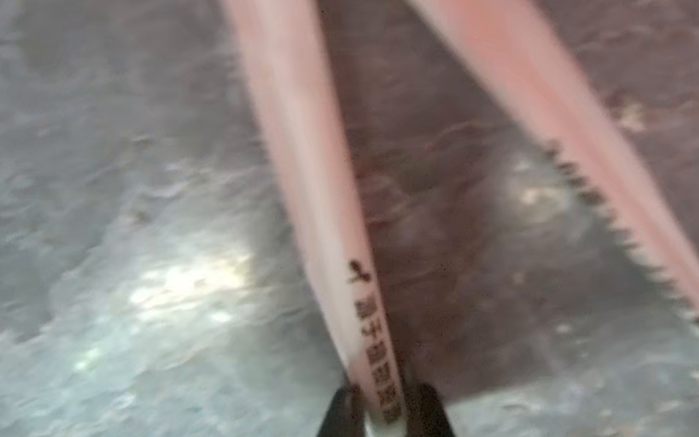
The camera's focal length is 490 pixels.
Q1. Along the viewing direction, how far away is point 283,197?
A1. Around 3.3 in.

Q2. Which is the more distant of point 420,103 and point 50,337?
A2. Point 50,337.

Q3. Say the depth of point 17,190.
A3. Point 17,190 sits about 3.4 in away.

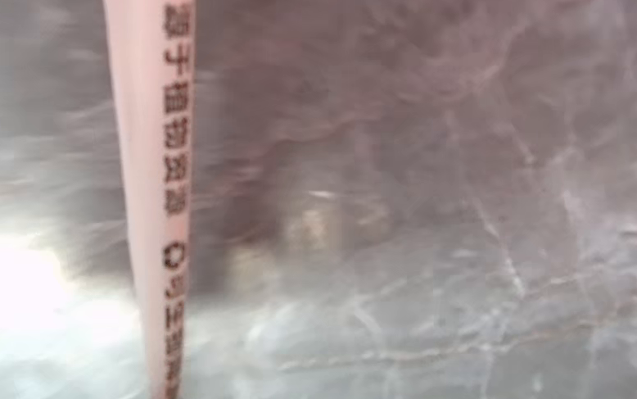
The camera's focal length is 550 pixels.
Q4. Along the viewing direction, how far away is point 494,334?
A4. Around 5.4 in.

Q5. Say the depth of point 252,219.
A5. Point 252,219 sits about 4.4 in away.

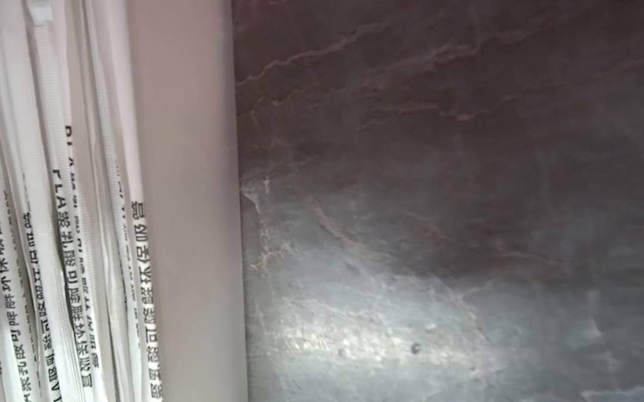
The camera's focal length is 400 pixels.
Q6. Along the viewing direction, how far away is point 1,350?
A6. Around 6.2 in.

Q7. Say the depth of point 376,247.
A7. Point 376,247 sits about 5.3 in away.

